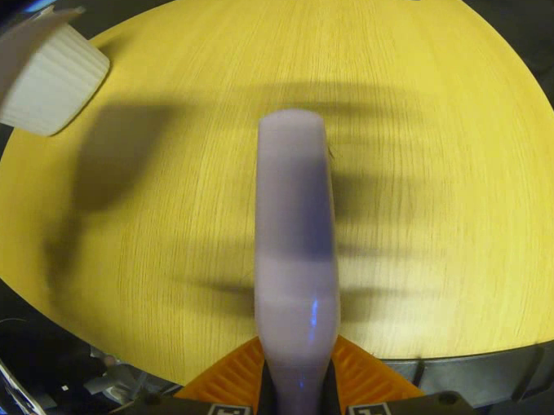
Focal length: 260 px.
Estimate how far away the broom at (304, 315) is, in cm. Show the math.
True size ≈ 3.4 cm
Opposite edges: (254, 315), (339, 315)
Apparent size = 339 - 254 = 85 px
Depth = focal length * true size / apparent size = 260 * 3.4 / 85 = 10.4 cm
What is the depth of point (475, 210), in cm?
16.2
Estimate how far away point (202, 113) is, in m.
0.208
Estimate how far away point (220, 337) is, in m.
0.192
